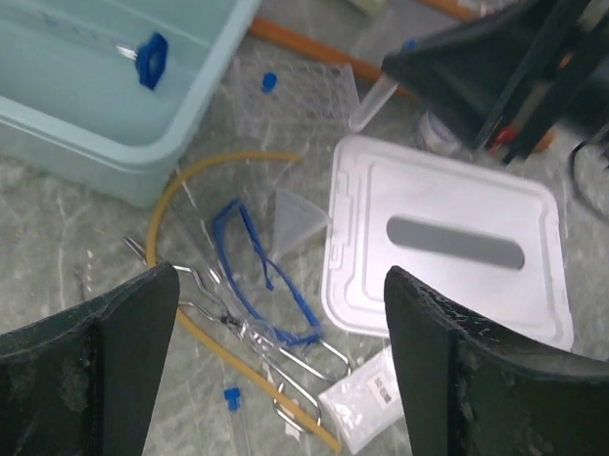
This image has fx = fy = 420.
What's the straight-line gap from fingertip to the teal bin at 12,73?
39.5 cm
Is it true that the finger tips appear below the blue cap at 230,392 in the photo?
no
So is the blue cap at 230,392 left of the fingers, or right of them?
left
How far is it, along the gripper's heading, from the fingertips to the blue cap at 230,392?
3.1 cm
